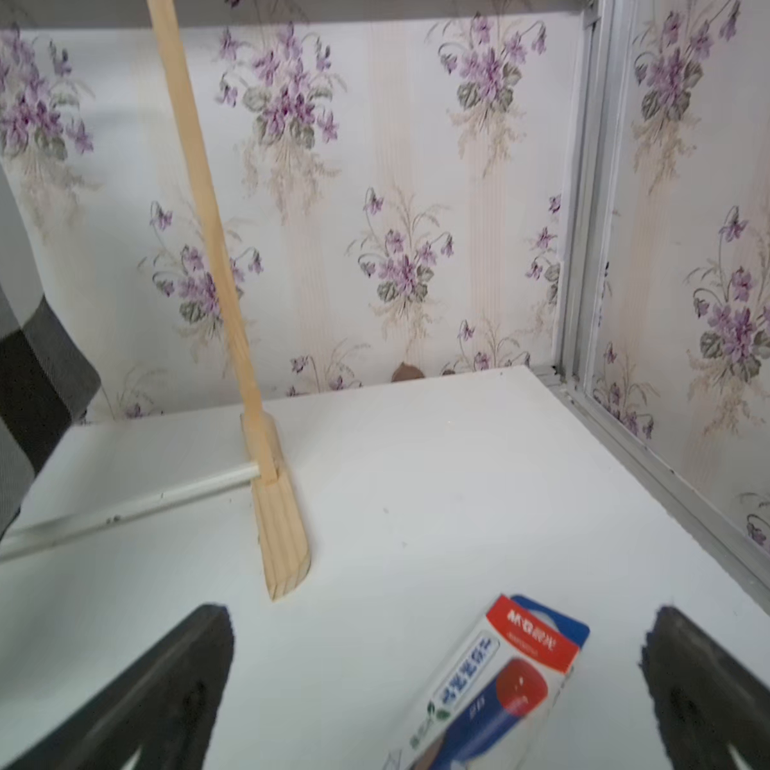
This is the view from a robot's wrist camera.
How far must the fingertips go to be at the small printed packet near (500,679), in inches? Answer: 5.7 in
